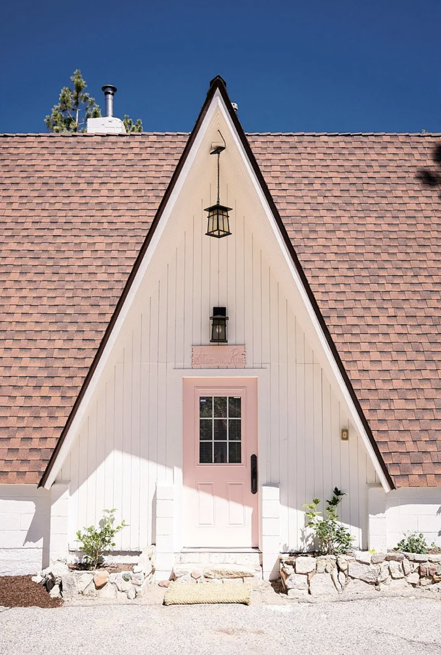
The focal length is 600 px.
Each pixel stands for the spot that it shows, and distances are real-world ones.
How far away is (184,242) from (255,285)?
112cm

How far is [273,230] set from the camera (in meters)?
6.98

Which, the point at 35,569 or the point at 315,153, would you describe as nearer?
the point at 35,569

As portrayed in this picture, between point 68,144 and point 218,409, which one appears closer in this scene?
point 218,409

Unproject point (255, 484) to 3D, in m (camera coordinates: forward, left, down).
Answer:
(7.58, -0.44, 1.98)

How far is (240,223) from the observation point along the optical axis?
8.05m

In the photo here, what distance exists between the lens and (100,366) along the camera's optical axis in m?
6.96

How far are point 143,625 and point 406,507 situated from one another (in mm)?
3359

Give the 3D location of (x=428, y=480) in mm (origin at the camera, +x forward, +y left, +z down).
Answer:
(7000, -2420, 1779)

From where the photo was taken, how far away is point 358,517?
742 cm

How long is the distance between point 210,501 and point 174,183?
396cm

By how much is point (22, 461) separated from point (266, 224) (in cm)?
400

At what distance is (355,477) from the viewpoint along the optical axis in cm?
753

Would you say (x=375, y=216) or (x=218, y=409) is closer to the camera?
(x=218, y=409)

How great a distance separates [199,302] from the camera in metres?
7.99

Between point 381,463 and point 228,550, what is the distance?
7.26ft

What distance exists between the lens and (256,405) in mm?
7836

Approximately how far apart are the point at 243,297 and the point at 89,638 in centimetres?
433

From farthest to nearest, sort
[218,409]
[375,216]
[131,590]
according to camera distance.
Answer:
[375,216]
[218,409]
[131,590]

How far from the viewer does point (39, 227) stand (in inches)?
359

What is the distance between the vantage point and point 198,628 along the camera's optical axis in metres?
5.95

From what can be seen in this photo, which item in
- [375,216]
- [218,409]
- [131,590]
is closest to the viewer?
[131,590]

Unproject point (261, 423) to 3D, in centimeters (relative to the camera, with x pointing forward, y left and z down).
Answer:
(764, -51, 122)
